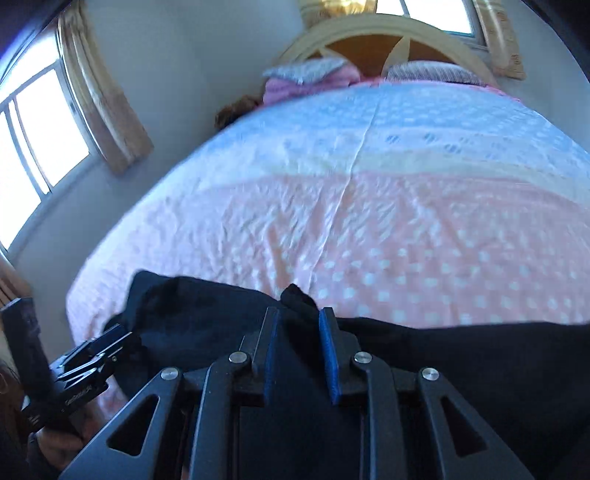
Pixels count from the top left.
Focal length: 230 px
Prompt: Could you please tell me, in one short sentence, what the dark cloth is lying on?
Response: The dark cloth is lying on the bed.

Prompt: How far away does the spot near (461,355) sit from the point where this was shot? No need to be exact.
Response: 4 inches

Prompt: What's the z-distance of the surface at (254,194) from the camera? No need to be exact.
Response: 13 inches

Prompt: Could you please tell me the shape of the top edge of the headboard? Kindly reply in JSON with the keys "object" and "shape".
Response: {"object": "headboard", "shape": "curved arch"}

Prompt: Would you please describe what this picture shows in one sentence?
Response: A black gripper is in front of a dark piece of cloth on a bed with pink and blue patterned bedding, in a room with curtained windows, while a hand and another black gripper are visible at the left.

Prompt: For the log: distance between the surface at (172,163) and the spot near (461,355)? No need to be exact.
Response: 72 inches

